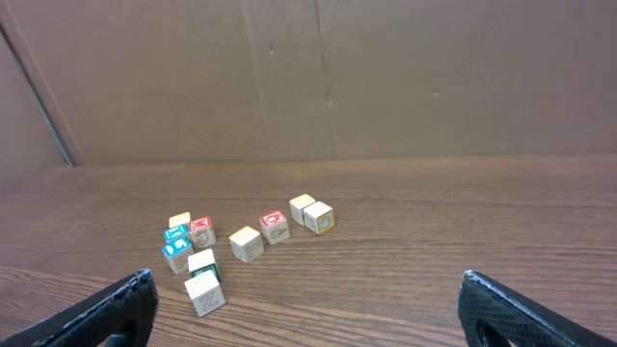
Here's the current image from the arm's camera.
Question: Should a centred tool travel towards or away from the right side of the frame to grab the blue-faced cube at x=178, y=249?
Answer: away from

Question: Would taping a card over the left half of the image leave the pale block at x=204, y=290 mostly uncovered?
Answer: no

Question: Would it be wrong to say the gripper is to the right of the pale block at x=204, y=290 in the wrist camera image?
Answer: no

